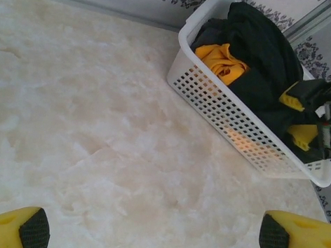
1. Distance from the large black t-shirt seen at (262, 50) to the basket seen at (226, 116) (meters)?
Around 0.120 m.
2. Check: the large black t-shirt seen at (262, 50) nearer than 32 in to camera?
yes
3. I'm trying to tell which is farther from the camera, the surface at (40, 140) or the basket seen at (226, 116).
I think the basket seen at (226, 116).
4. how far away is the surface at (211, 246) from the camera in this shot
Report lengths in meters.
It's 0.406 m away.
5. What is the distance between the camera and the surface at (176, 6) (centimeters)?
It's roughly 56.5 cm from the lens.
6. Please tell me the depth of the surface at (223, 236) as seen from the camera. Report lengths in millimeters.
426 mm, roughly.
